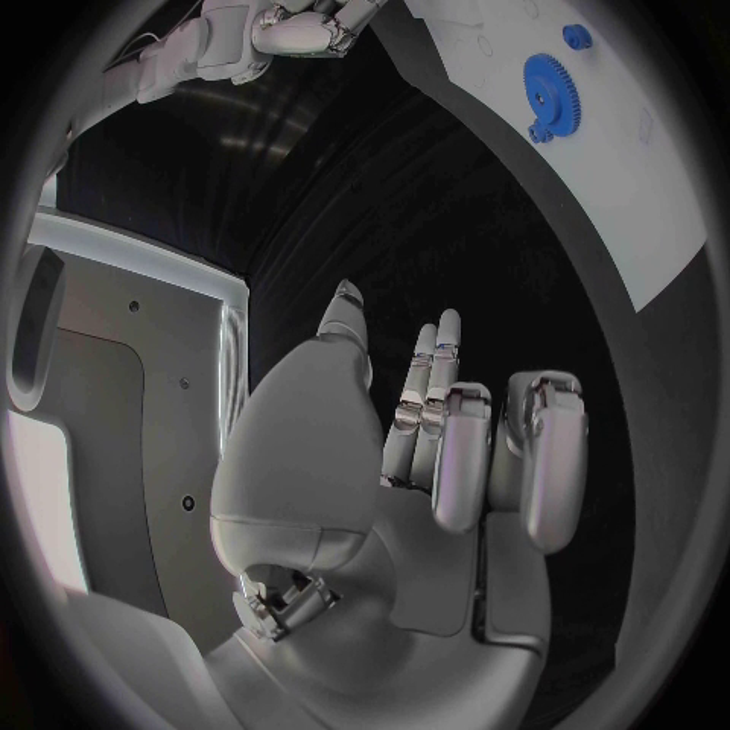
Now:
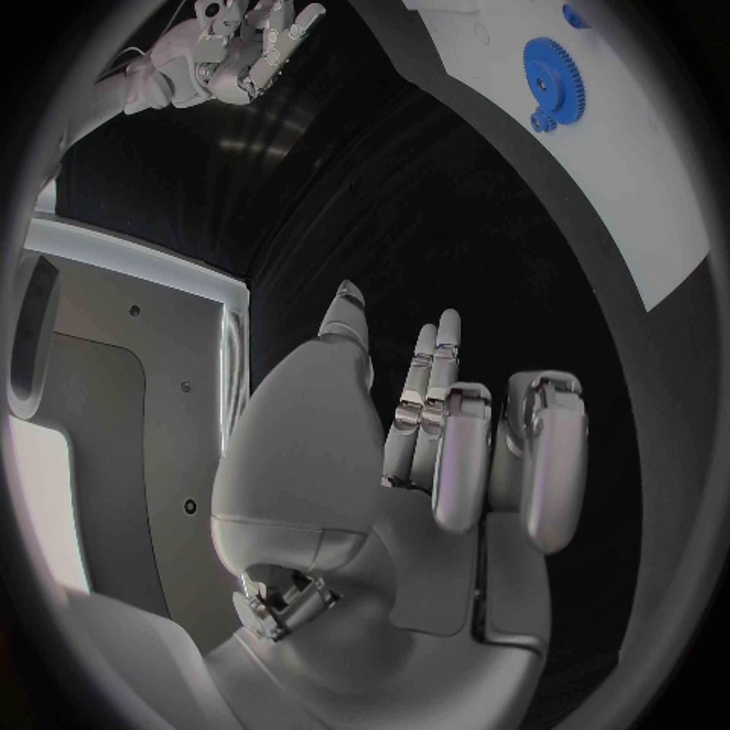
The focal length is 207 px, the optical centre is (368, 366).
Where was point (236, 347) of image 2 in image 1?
[235, 345]
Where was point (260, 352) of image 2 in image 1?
[259, 350]
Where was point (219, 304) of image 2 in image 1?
[219, 301]
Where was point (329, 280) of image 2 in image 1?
[329, 279]
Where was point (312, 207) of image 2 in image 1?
[313, 206]
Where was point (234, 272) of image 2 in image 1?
[234, 270]
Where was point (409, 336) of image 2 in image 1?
[409, 336]
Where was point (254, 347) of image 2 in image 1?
[253, 345]
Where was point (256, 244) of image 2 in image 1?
[256, 242]
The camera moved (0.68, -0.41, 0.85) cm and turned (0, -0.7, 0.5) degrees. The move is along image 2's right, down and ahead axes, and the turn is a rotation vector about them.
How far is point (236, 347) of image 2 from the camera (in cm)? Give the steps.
Match in image 1: (235, 345)
Lens distortion: too large to triangulate
Estimated depth ≈ 115.0 cm
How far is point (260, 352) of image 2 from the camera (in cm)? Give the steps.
Match in image 1: (259, 350)
Lens distortion: too large to triangulate
Estimated depth ≈ 107.4 cm
